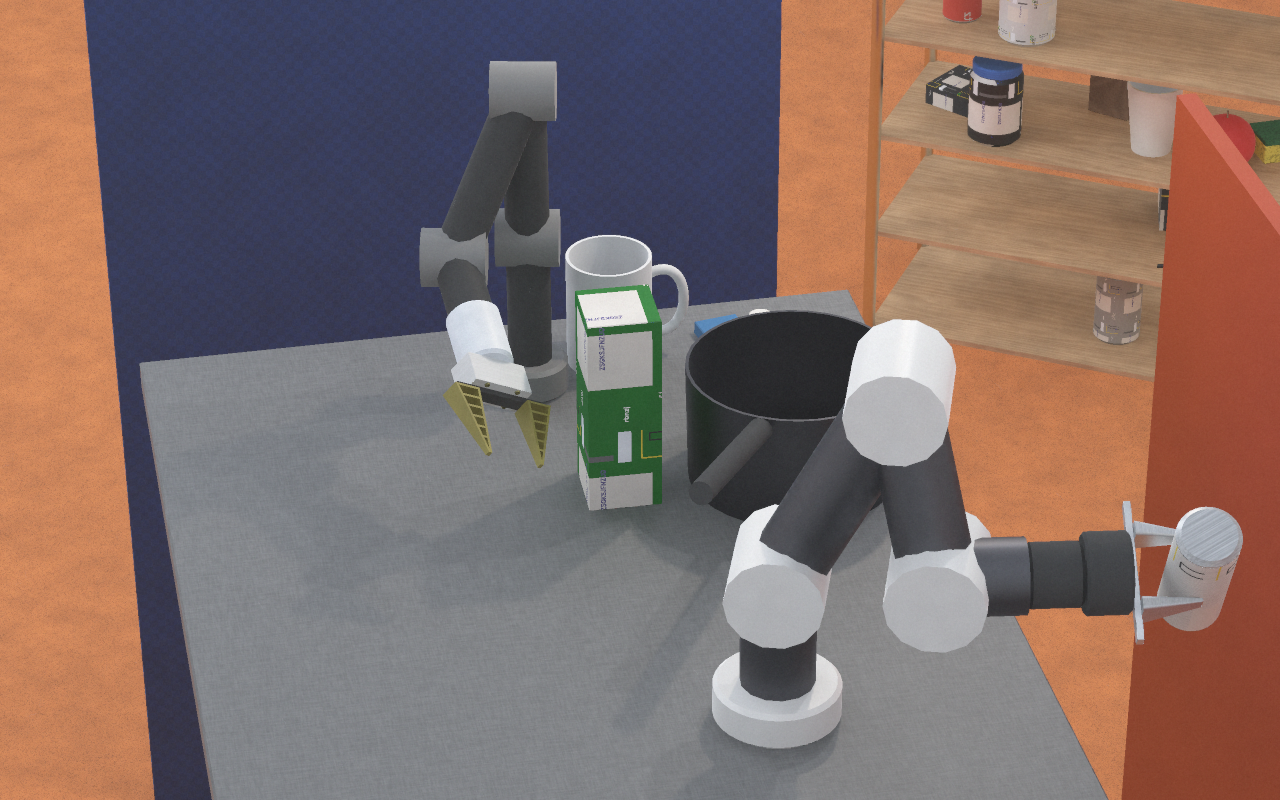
Is it more than 200cm from the camera to the box @ column 619, row 396?
Yep
Please report the distance between the lens and the can @ column 1201, row 565. Reply in plain English.
The depth of the can @ column 1201, row 565 is 292cm.
the depth at the point at column 991, row 578? Reply in plain English.
In this image, the depth of the point at column 991, row 578 is roughly 295cm.
camera to the pot @ column 765, row 383 distance pls
Reply in plain English.
In camera coordinates, the pot @ column 765, row 383 has a depth of 350cm.
Less than 580cm between the lens and the point at column 411, row 244?
Yep
Measure the box @ column 619, row 396 to the can @ column 1201, row 565, straight line. Reply in plain English.
The box @ column 619, row 396 and the can @ column 1201, row 565 sit about 63cm from each other.
Depth to the point at column 805, row 357, please. Reply in plain English.
The image puts the point at column 805, row 357 at a depth of 349cm.
Tell me which of the point at column 771, row 438 and the point at column 1080, row 617 sits nearer to the lens. Reply in plain English.
In the depth comparison of the point at column 771, row 438 and the point at column 1080, row 617, the closer one is the point at column 771, row 438.
